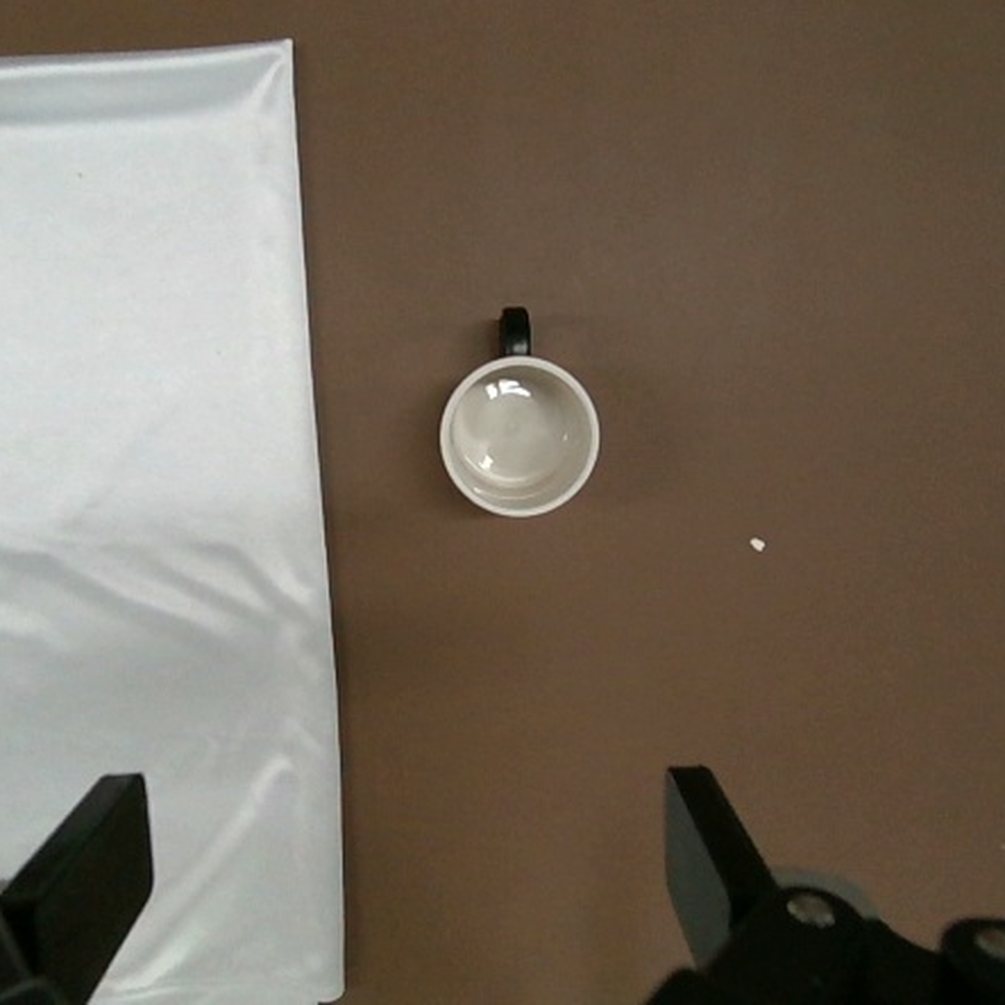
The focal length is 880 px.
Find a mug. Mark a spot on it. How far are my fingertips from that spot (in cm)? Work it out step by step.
Where the fingertips would meet: at (410, 783), depth ≈ 16.4 cm
Mug: at (520, 434), depth ≈ 59.8 cm
Forward = object depth − fingertip depth = 59.8 − 16.4 = 43.4 cm
Right of the fingertips ≈ 4.6 cm
Down from the fingertips ≈ -8.0 cm
Total distance = √(forward² + right² + down²) = √(43.4² + 4.6² + (-8.0)²) = 44.4 cm
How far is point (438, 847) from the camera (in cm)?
63.2
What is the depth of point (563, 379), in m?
0.56
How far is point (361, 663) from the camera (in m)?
0.62
